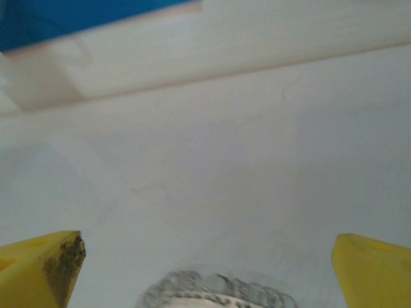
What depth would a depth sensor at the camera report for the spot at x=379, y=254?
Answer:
7.3 cm.
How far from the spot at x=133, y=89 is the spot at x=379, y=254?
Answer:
52.0 cm.
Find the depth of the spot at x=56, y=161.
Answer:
43.8 cm.
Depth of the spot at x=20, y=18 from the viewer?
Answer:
43.4 cm.
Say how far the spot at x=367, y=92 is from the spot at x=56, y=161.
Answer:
49.8 cm.
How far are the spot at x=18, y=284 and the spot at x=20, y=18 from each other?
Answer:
53.1 cm.
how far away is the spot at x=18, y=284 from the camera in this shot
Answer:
6.4 cm.
